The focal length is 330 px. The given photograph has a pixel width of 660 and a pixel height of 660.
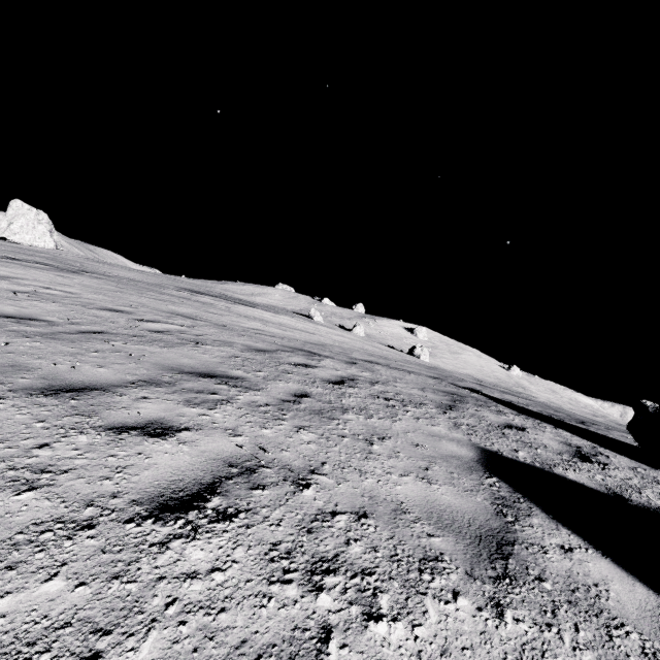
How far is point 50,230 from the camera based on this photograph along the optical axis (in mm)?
48438

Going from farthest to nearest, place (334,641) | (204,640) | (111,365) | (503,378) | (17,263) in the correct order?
(503,378) > (17,263) > (111,365) > (334,641) > (204,640)

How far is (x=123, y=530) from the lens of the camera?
1.88m

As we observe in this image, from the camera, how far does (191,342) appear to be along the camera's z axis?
6.72 m

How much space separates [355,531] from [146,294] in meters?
13.3

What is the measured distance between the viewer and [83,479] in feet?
7.20

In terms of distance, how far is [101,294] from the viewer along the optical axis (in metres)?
10.1

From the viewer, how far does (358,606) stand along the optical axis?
68.1 inches

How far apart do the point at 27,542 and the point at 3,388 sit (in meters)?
2.14

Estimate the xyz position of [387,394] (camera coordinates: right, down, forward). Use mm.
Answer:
(1077, 1213, 6211)

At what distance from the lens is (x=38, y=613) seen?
55.4 inches

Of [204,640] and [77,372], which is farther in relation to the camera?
[77,372]

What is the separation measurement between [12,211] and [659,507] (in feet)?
220

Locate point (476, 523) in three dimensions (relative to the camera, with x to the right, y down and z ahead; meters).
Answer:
(1.20, 1.57, 2.69)

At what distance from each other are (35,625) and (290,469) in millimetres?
1719

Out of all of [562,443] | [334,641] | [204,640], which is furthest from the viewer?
[562,443]

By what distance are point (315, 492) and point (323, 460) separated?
1.79 ft

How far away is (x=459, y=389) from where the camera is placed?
902 cm

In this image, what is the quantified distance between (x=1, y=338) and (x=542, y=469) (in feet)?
24.5

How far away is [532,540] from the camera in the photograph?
2.62 metres

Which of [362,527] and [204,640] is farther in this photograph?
[362,527]

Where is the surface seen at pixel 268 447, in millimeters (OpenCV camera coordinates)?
(-586, 1118, 3152)
